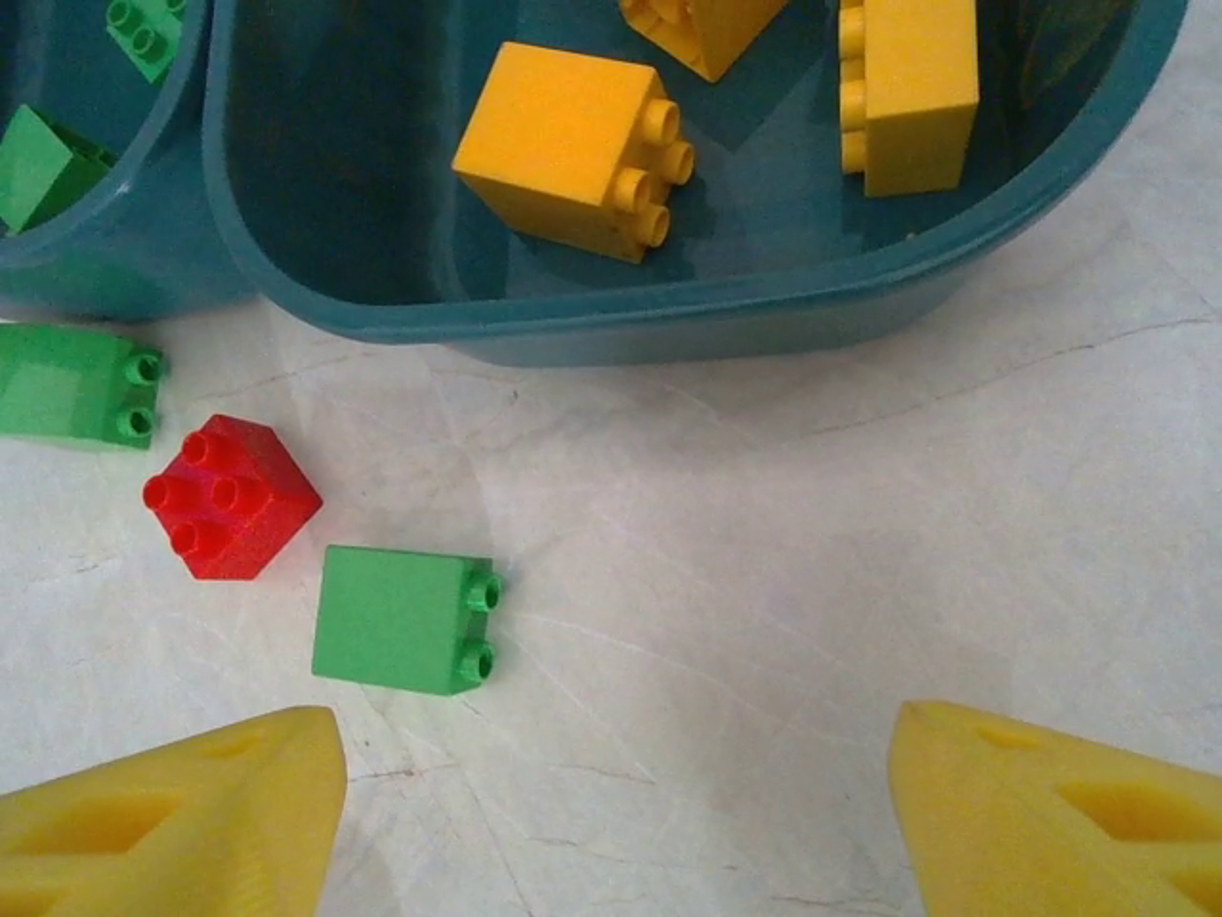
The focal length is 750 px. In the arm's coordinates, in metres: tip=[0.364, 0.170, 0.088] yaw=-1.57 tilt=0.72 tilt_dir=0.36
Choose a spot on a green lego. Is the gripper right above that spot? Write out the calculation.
Green lego: pixel (401, 612)
Going straight down, the gripper lands at: (716, 688)
Error right in the picture ≈ -0.070 m
Error up in the picture ≈ 0.017 m
Picture right, in the arm's axes = (cos(yaw), sin(yaw)) = (cos(-1.57), sin(-1.57)) = (0.001, -1.000)
Picture up, in the arm's axes = (-sin(yaw), cos(yaw)) = (1.000, 0.001)
Move = error right × picture right + error up × picture up = -0.070 × (0.001, -1.000) + 0.017 × (1.000, 0.001) = (0.017, 0.070) m
Target = tip + move = (0.364, 0.170) + (0.017, 0.070) = (0.381, 0.240) m
Distance to move = √(0.017² + 0.070²) = 0.072 m
Lined up (within 0.02 m)? 0.072 ≥ 0.02, so no
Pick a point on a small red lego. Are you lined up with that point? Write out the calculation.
Small red lego: pixel (231, 501)
Going straight down, the gripper lands at: (716, 688)
Error right in the picture ≈ -0.118 m
Error up in the picture ≈ 0.044 m
Picture right, in the arm's axes = (cos(yaw), sin(yaw)) = (cos(-1.57), sin(-1.57)) = (0.001, -1.000)
Picture up, in the arm's axes = (-sin(yaw), cos(yaw)) = (1.000, 0.001)
Move = error right × picture right + error up × picture up = -0.118 × (0.001, -1.000) + 0.044 × (1.000, 0.001) = (0.044, 0.118) m
Target = tip + move = (0.364, 0.170) + (0.044, 0.118) = (0.408, 0.288) m
Distance to move = √(0.044² + 0.118²) = 0.126 m
Lined up (within 0.02 m)? 0.126 ≥ 0.02, so no
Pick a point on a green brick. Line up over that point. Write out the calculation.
Green brick: pixel (52, 167)
Going straight down, the gripper lands at: (716, 688)
Error right in the picture ≈ -0.177 m
Error up in the picture ≈ 0.141 m
Picture right, in the arm's axes = (cos(yaw), sin(yaw)) = (cos(-1.57), sin(-1.57)) = (0.001, -1.000)
Picture up, in the arm's axes = (-sin(yaw), cos(yaw)) = (1.000, 0.001)
Move = error right × picture right + error up × picture up = -0.177 × (0.001, -1.000) + 0.141 × (1.000, 0.001) = (0.141, 0.177) m
Target = tip + move = (0.364, 0.170) + (0.141, 0.177) = (0.505, 0.347) m
Distance to move = √(0.141² + 0.177²) = 0.226 m
Lined up to begin with (within 0.02 m)? 0.226 ≥ 0.02, so no
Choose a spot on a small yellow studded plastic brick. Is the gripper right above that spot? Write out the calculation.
Small yellow studded plastic brick: pixel (575, 151)
Going straight down, the gripper lands at: (716, 688)
Error right in the picture ≈ -0.019 m
Error up in the picture ≈ 0.111 m
Picture right, in the arm's axes = (cos(yaw), sin(yaw)) = (cos(-1.57), sin(-1.57)) = (0.001, -1.000)
Picture up, in the arm's axes = (-sin(yaw), cos(yaw)) = (1.000, 0.001)
Move = error right × picture right + error up × picture up = -0.019 × (0.001, -1.000) + 0.111 × (1.000, 0.001) = (0.111, 0.019) m
Target = tip + move = (0.364, 0.170) + (0.111, 0.019) = (0.475, 0.189) m
Distance to move = √(0.111² + 0.019²) = 0.113 m
Lined up (within 0.02 m)? 0.113 ≥ 0.02, so no
